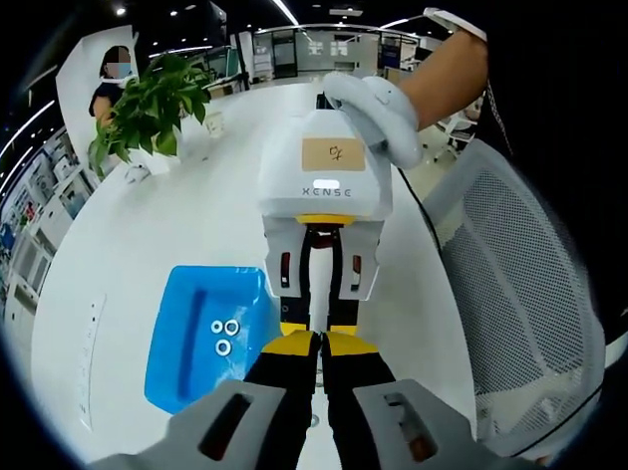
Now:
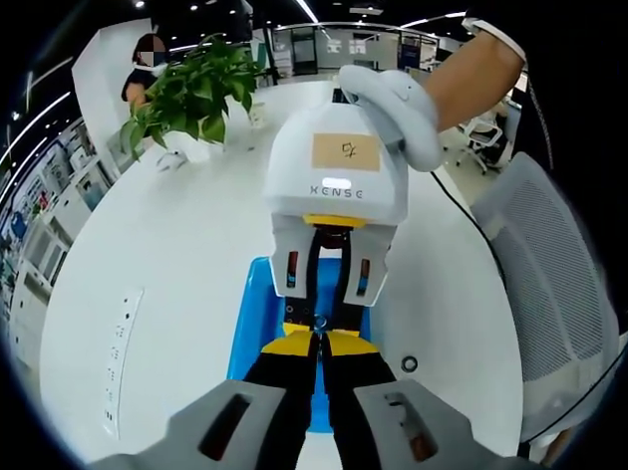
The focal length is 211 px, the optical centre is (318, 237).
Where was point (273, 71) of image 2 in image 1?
[244, 76]
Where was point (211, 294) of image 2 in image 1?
[153, 299]
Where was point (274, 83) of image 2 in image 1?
[246, 88]
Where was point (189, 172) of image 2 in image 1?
[152, 184]
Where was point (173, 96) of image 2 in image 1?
[129, 115]
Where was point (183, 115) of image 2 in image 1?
[137, 132]
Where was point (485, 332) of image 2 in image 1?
[423, 348]
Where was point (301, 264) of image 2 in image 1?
moved
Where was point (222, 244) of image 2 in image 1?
[165, 254]
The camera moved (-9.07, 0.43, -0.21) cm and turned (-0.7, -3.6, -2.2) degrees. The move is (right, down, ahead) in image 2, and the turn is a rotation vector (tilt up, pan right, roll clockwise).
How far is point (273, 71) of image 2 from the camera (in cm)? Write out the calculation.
Same point in image 1: (244, 76)
Lens distortion: too large to triangulate
Estimated depth ≈ 124.6 cm
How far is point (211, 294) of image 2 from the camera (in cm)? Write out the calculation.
Same point in image 1: (153, 299)
Lens distortion: too large to triangulate
Estimated depth ≈ 25.1 cm
